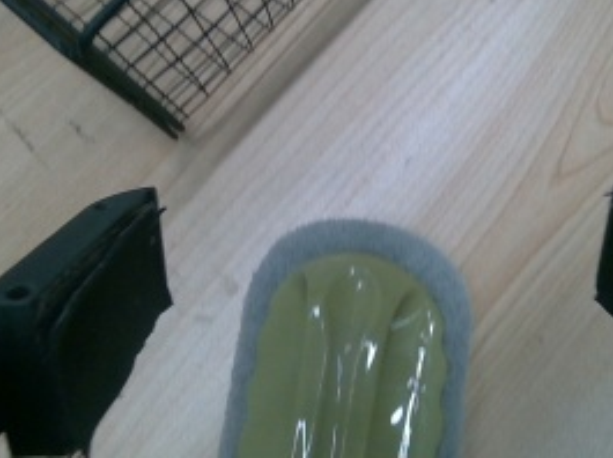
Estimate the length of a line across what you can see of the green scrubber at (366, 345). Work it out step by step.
True span ≈ 8.4 cm
Edges: (241, 333), (467, 356)
Apparent span = √((467 − 241)² + (356 − 333)²) = 227 px
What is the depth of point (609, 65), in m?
0.203
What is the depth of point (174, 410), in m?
0.191
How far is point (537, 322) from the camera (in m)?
0.180
